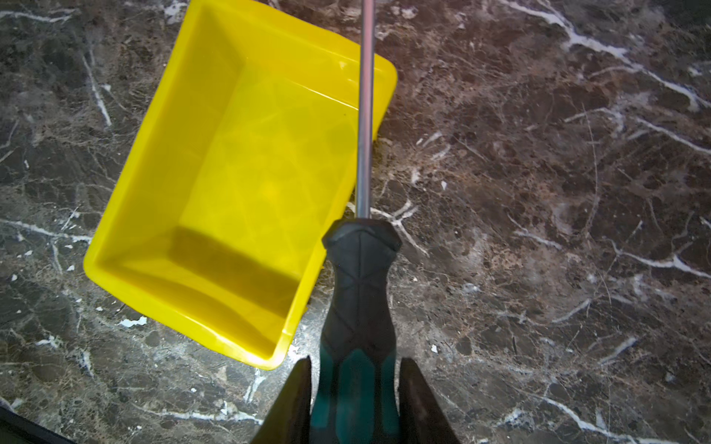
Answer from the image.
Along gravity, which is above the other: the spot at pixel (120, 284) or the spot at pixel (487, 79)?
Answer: The spot at pixel (120, 284).
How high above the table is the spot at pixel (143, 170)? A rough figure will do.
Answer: 7 centimetres.
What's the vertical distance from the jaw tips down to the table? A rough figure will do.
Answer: 17 centimetres.
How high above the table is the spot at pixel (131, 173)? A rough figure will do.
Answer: 8 centimetres.
